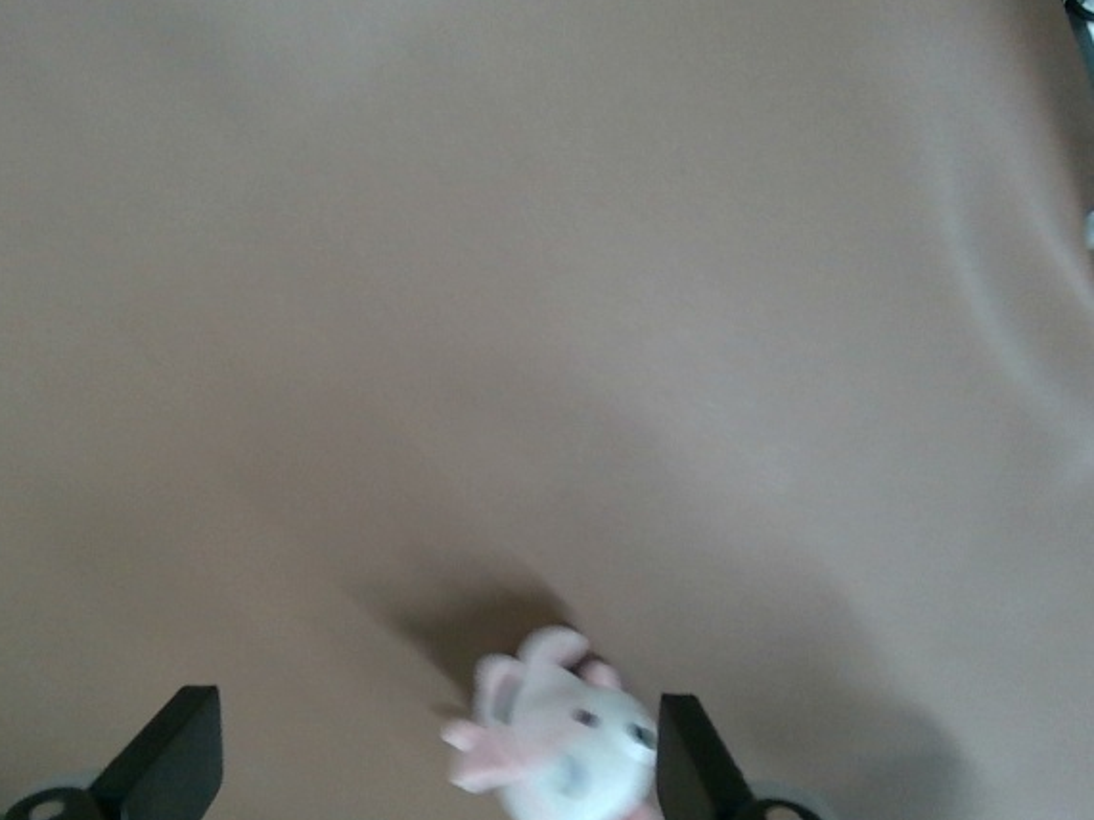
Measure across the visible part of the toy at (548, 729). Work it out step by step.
True size ≈ 16.0 cm
Endpoints: (476, 681), (648, 796)
Size in the image = √((648 − 476)² + (796 − 681)²) = 207 px
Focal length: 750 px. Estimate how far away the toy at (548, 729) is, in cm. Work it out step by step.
Distance = focal length × true size / size in the image = 750 × 16.0 / 207 = 58.0 cm
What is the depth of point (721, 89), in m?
0.467
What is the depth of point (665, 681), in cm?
65.2
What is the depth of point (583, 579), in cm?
60.6
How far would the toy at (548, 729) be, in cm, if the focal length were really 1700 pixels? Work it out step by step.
Distance = focal length × true size / size in the image = 1700 × 16.0 / 207 = 131.4 cm
